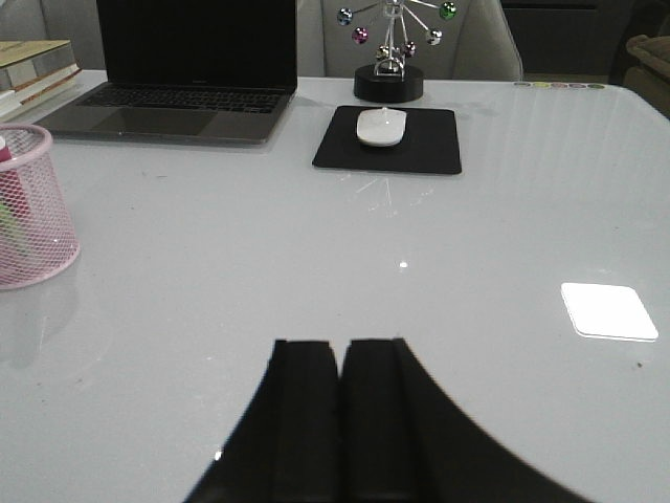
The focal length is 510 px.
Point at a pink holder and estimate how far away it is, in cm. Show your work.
Position in the image: (38, 240)
Endpoints: (39, 127), (39, 281)
Size in the image = 281 - 127 = 154 px
Real size ≈ 11.8 cm
Depth = focal length × real size / size in the image = 510 × 11.8 / 154 = 39.1 cm
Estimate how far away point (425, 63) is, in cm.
97.0
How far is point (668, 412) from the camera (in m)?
0.29
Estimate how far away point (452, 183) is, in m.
0.54
